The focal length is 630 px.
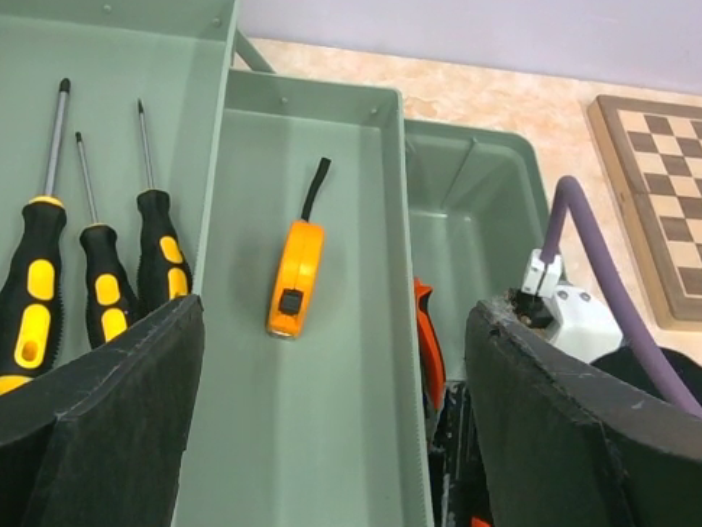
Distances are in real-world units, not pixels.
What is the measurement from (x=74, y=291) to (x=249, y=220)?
0.15 metres

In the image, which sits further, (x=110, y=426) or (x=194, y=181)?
(x=194, y=181)

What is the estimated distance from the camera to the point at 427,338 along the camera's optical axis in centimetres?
52.1

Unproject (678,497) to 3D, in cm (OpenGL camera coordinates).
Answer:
(3.1, -2.2, -6.0)

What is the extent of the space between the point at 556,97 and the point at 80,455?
29.88 inches

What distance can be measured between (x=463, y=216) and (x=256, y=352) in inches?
12.04

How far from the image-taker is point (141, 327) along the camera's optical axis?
0.12m

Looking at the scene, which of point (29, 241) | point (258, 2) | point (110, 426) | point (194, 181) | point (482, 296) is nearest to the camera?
point (110, 426)

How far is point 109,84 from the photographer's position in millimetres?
373

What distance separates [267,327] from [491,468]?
268mm

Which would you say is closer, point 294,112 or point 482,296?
point 294,112

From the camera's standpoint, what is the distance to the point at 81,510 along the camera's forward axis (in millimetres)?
80

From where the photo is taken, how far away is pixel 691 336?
610mm

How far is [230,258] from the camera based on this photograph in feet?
1.33

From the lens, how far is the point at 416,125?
0.53 m

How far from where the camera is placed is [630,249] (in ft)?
2.13

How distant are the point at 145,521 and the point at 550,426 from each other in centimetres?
6.8

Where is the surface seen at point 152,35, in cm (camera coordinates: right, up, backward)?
(-13.1, 15.0, -40.0)

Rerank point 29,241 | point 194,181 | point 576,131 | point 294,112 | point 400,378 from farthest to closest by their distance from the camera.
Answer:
point 576,131 > point 294,112 > point 400,378 > point 194,181 > point 29,241

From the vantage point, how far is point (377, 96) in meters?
0.46

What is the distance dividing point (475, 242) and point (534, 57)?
0.942ft

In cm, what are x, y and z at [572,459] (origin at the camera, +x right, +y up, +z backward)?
(2.9, -2.6, -8.6)

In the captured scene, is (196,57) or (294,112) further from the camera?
(294,112)
